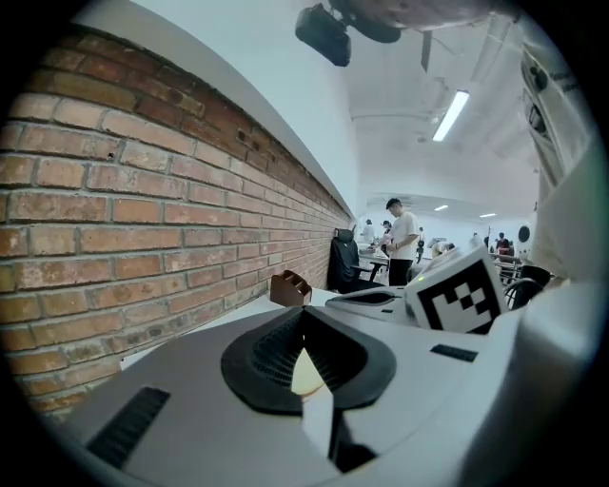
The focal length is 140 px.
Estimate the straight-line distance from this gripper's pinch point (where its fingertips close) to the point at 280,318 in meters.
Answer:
0.031

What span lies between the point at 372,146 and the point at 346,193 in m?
2.190

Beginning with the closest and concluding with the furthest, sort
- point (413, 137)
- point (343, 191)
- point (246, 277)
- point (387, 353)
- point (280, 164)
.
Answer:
point (387, 353), point (246, 277), point (280, 164), point (343, 191), point (413, 137)

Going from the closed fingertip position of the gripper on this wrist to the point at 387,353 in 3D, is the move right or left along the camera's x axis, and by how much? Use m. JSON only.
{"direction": "right", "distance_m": 0.031}

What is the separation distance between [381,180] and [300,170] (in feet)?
9.429

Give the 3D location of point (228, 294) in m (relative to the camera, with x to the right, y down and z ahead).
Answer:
(-0.255, 0.180, 0.440)

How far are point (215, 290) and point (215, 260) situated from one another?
0.321ft

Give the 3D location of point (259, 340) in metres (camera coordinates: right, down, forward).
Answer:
(-0.023, 0.052, 0.065)

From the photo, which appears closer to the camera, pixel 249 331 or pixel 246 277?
pixel 249 331

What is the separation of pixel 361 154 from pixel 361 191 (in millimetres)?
888

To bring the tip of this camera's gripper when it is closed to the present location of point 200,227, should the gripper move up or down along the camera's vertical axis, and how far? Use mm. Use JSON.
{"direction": "up", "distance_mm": 91}

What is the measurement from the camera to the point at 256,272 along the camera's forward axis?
1.848 feet

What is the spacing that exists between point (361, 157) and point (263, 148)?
3.268 metres

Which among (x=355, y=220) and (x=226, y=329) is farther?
(x=355, y=220)

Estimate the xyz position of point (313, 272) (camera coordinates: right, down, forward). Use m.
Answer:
(0.085, 0.267, 1.223)

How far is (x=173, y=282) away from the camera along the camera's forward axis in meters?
0.273

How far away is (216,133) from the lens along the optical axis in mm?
310

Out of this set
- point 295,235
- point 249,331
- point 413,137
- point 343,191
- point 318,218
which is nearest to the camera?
point 249,331

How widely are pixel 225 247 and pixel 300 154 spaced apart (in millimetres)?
516

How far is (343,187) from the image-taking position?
1.300m

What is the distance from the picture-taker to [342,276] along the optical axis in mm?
1595

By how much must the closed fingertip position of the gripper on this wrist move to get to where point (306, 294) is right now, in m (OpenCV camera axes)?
(0.005, 0.158, 0.443)

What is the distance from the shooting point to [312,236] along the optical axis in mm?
1089

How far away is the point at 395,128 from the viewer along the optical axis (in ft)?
6.181

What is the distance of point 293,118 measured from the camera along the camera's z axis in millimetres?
411

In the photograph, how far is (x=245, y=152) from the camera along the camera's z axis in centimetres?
42.2

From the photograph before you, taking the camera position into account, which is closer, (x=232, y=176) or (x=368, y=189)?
(x=232, y=176)
